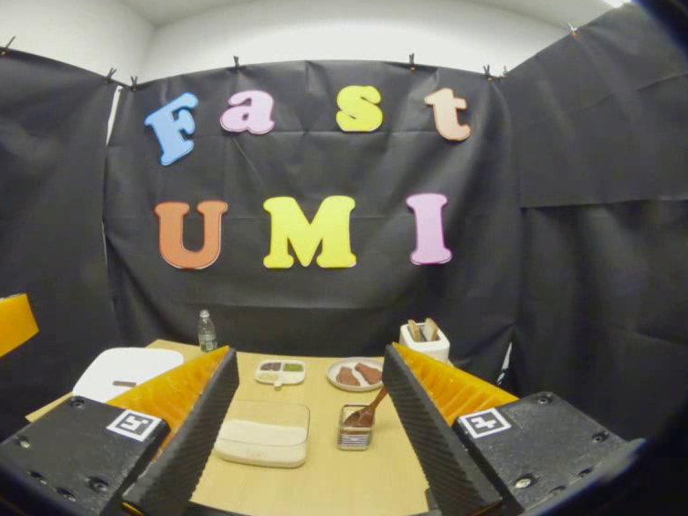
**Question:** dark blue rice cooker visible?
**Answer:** No

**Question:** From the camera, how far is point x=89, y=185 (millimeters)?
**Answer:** ~929 millimetres

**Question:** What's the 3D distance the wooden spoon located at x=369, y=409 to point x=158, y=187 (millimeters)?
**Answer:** ~1227 millimetres

